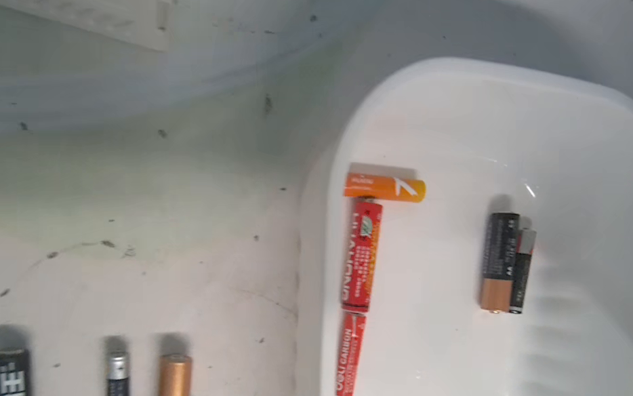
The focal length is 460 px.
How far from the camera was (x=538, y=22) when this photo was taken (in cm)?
26.2

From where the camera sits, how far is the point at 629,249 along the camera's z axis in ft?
0.680

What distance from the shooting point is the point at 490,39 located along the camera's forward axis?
251 mm

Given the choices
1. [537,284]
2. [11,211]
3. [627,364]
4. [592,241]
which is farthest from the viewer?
[537,284]

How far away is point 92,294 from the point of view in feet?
0.602

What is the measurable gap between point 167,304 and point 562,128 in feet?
0.629

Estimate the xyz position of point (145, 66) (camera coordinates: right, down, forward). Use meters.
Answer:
(-0.069, -0.046, 0.195)

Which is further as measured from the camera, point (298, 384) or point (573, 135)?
point (573, 135)

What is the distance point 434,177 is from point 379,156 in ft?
0.105

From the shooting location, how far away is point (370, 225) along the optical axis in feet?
0.704

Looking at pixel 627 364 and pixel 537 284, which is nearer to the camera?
pixel 627 364

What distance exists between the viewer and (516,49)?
0.256 m

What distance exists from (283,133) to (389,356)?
11.3 centimetres

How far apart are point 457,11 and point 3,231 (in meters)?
0.221

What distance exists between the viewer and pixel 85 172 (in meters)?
0.186

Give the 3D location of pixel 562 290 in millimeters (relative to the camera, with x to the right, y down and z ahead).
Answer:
(131, 47, 240)

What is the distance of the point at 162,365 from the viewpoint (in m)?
0.182

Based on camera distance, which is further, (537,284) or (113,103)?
(537,284)

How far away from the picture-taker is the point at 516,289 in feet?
0.780

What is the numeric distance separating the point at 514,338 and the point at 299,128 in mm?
161

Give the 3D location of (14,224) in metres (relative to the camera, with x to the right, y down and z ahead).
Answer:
(-0.117, 0.011, 0.176)

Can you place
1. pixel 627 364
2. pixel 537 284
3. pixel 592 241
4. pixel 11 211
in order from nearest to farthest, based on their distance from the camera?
1. pixel 11 211
2. pixel 627 364
3. pixel 592 241
4. pixel 537 284

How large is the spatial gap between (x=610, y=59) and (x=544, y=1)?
55 millimetres
